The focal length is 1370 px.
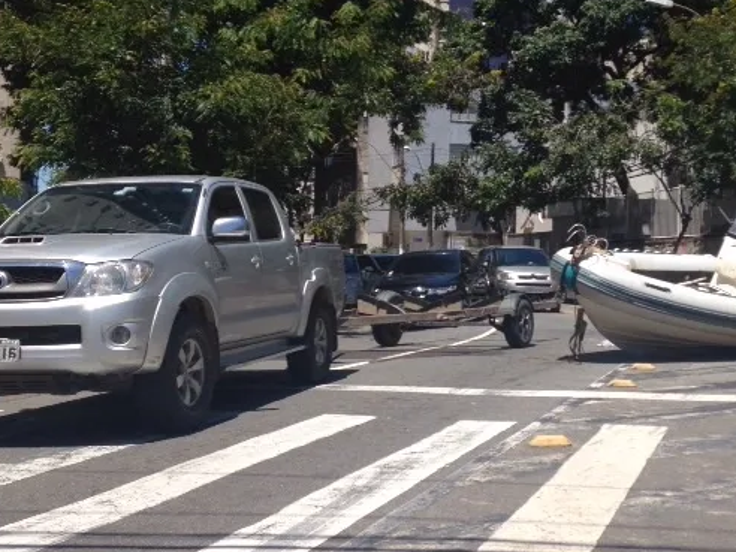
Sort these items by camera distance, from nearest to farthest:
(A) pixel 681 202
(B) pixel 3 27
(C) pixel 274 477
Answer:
(C) pixel 274 477, (B) pixel 3 27, (A) pixel 681 202

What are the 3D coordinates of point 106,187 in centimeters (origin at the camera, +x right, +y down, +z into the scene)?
(-226, -76, 1200)

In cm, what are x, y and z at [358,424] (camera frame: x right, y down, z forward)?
(-8, 122, 1128)

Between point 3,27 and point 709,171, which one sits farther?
point 709,171

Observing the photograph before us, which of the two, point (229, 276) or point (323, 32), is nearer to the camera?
point (229, 276)

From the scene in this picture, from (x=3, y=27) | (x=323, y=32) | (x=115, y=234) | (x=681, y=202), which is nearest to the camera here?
(x=115, y=234)

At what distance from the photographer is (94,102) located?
59.1 ft

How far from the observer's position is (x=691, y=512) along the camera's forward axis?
7.71 m

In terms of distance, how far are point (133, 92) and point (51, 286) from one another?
27.8 feet

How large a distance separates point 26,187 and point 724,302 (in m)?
11.5

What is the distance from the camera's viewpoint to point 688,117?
32.2 m

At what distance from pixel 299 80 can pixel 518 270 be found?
10913 millimetres

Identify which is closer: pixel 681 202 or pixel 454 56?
pixel 454 56

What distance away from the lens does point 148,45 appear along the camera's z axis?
17.9 m

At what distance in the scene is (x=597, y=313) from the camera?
1638 centimetres

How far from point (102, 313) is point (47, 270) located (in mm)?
565

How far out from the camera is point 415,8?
27.4 metres

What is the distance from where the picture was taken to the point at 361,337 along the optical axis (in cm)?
2222

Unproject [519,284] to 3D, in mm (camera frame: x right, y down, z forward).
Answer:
(3600, 213, 32399)

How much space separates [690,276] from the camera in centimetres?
1818

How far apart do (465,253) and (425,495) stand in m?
15.9

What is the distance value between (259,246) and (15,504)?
4881 mm

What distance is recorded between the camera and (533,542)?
6.88 m
